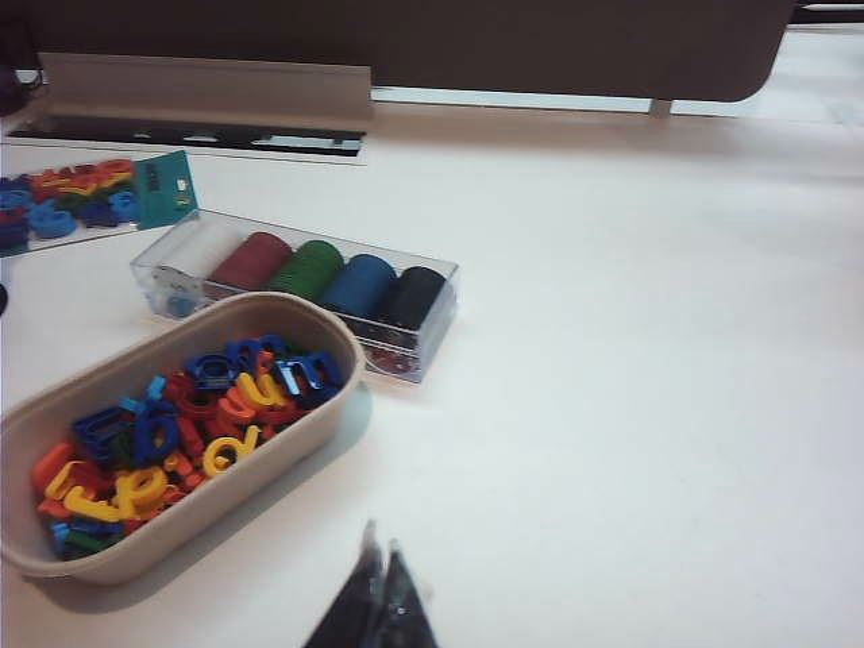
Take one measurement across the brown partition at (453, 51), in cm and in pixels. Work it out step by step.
Real span ≈ 79.8 cm
Endpoints: (43, 51), (776, 51)
Span in pixels = 776 − 43 = 733 px
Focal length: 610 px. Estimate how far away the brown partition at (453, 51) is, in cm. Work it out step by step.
Depth = focal length × real span ÷ span in pixels = 610 × 79.8 ÷ 733 = 66.4 cm
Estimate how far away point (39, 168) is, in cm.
59.0
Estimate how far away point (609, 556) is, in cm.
30.0
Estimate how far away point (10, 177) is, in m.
0.57
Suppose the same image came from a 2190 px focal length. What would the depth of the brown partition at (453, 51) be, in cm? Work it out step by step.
Depth = focal length × real span ÷ span in pixels = 2190 × 79.8 ÷ 733 = 238.4 cm
